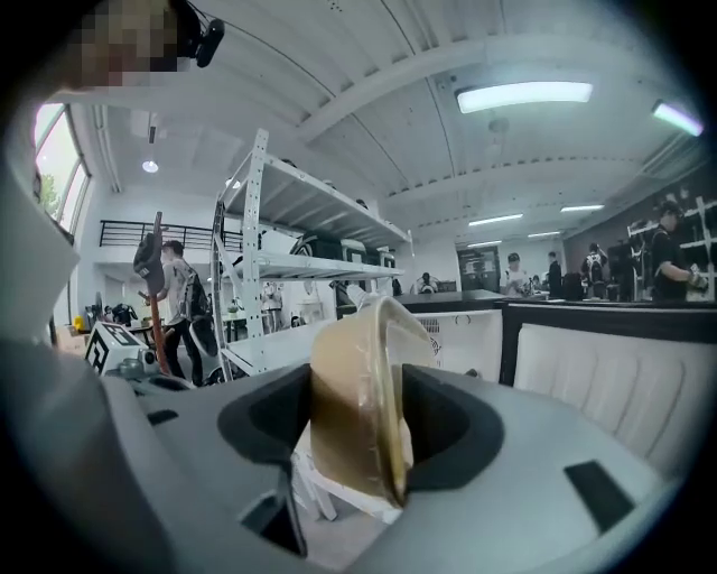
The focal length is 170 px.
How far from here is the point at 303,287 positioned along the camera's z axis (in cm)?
471.3

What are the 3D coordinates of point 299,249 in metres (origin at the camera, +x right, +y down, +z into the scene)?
(-0.366, -0.213, 1.020)

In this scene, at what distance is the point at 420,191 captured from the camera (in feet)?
8.35

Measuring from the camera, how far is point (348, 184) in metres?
2.30

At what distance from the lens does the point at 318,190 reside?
82.9cm

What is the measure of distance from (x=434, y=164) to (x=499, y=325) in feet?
8.27

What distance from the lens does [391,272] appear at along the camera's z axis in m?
1.45

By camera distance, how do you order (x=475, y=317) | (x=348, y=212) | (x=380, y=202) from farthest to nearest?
(x=380, y=202) > (x=348, y=212) > (x=475, y=317)

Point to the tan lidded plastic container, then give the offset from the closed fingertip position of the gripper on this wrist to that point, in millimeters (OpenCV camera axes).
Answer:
[342,377], offset (0, -9, -33)

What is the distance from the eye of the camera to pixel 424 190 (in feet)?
8.24

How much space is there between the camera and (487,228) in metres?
3.96

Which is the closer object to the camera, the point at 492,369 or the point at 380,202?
the point at 492,369

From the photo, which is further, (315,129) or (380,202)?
(380,202)

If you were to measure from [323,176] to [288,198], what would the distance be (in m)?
1.51

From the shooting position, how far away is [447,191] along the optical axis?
236.0 cm

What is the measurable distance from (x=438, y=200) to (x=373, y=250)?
7.620 ft

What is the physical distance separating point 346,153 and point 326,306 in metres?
3.60

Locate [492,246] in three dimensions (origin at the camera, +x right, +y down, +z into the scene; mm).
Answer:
(3803, -1054, 3999)
